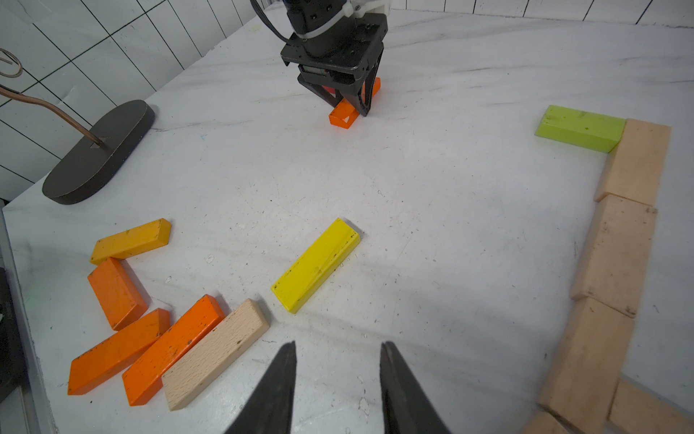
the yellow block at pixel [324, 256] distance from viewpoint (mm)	223
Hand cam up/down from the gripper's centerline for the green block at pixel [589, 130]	up
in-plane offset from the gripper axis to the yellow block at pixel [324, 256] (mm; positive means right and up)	(-14, -43)
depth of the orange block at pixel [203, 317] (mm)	219
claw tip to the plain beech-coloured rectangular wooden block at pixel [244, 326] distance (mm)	141
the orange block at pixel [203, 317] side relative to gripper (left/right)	left
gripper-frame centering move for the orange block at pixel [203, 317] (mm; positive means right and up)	(-121, -86)
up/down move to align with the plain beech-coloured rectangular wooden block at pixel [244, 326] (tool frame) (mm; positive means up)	-82
